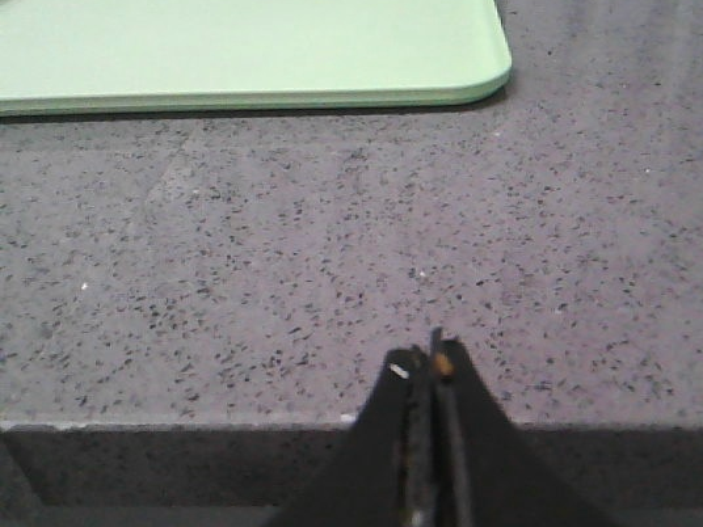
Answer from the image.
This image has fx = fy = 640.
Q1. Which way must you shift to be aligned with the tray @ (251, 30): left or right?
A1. left

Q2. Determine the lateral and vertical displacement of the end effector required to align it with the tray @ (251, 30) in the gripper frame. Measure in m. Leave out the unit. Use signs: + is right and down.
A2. -0.113, -0.038

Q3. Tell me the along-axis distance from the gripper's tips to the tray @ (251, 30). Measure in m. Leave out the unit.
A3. 0.342

